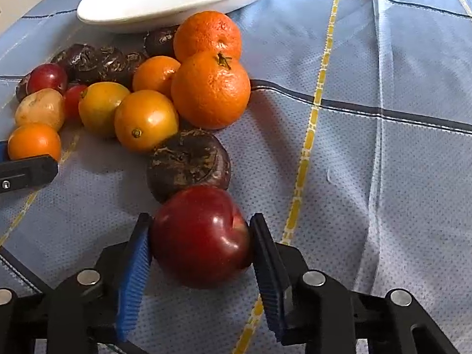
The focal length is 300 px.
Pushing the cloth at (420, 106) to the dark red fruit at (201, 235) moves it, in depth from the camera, closer
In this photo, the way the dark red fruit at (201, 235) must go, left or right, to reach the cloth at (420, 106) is right.
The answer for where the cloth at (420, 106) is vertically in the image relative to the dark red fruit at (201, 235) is up.
